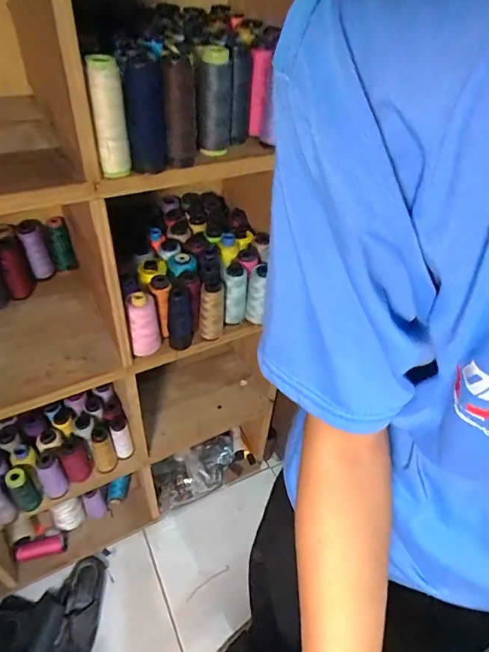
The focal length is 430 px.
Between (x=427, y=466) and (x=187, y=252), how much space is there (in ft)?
1.836

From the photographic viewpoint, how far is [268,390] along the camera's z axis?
3.584 ft

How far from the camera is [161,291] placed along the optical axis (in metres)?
0.695

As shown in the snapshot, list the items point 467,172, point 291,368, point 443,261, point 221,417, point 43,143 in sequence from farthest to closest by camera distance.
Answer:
point 221,417
point 43,143
point 291,368
point 443,261
point 467,172

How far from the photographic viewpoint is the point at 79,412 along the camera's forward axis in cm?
90.8

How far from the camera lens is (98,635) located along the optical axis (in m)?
1.008

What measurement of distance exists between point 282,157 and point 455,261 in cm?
9.3

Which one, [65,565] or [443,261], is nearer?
[443,261]

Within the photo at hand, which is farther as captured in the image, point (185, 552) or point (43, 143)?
point (185, 552)

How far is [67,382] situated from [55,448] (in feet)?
0.713

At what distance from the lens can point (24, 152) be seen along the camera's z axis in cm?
53.0

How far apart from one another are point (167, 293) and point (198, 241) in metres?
0.165

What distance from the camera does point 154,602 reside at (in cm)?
107.6

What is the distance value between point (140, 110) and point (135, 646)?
1.131 m

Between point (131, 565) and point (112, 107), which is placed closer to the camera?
point (112, 107)

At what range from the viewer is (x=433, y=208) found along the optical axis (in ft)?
0.566

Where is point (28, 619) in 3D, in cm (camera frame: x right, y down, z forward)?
(-50.3, 68.2, 100.1)

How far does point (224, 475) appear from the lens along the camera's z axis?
1224mm

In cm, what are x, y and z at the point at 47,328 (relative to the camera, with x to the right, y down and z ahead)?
(-35.0, 0.5, 76.4)

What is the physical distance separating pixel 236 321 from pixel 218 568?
2.420 ft

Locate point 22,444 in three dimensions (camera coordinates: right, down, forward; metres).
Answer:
(-0.433, 0.230, 0.837)

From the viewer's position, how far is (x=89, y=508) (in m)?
1.134

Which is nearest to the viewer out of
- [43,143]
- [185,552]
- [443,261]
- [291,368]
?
[443,261]
